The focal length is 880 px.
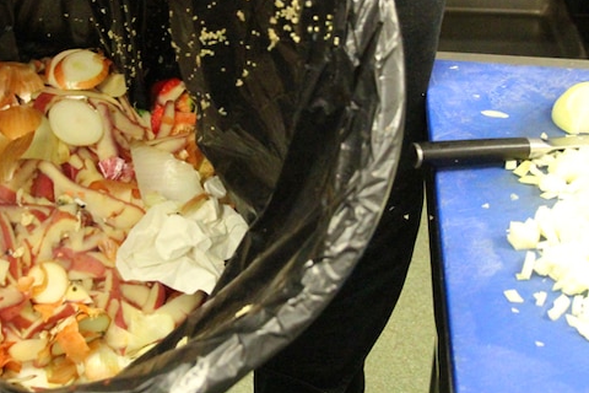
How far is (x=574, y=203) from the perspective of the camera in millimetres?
697

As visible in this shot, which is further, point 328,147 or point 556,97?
point 556,97

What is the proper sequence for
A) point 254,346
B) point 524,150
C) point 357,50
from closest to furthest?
point 254,346 < point 357,50 < point 524,150

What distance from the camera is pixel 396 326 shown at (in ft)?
4.73

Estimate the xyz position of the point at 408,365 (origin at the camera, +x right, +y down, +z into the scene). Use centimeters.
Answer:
(17, 26, 138)

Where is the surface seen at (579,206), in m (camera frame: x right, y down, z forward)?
(0.21, 0.01, 0.69)

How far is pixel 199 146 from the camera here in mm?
818

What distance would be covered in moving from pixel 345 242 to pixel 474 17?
1352 mm

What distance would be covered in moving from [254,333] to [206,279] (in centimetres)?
26

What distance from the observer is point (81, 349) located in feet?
2.27

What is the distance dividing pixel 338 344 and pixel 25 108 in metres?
0.39

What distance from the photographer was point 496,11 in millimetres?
1786

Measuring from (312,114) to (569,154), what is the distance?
0.77ft

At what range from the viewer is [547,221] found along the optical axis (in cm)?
68

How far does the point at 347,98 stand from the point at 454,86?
0.98 ft

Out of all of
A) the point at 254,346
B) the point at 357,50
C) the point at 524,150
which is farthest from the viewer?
the point at 524,150

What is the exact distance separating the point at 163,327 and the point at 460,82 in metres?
0.37

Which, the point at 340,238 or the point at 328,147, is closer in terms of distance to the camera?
the point at 340,238

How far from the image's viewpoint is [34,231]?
76 cm

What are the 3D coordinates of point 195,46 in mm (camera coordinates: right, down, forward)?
(-88, -134, 779)

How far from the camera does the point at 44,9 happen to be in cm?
81

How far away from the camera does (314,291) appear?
19.4 inches
